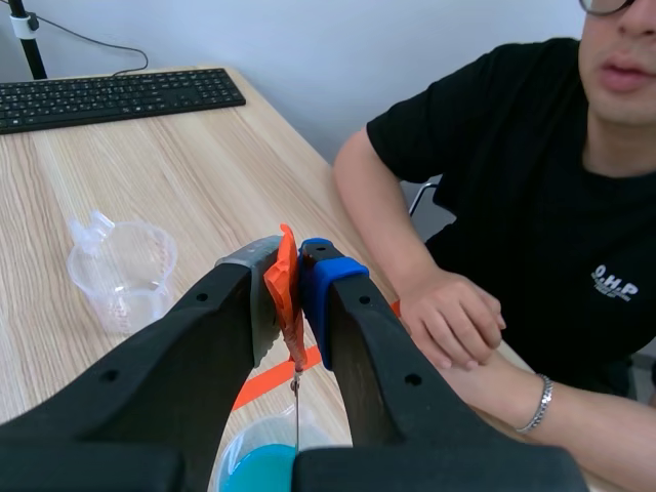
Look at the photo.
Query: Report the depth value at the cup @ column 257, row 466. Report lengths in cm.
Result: Roughly 33.7cm
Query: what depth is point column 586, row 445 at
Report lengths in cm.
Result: Roughly 39.4cm
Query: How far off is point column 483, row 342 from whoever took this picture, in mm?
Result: Roughly 396mm
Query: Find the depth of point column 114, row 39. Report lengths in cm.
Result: Roughly 84.1cm
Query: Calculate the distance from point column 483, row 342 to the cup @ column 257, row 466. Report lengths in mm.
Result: Roughly 238mm
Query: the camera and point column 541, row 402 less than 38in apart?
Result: Yep
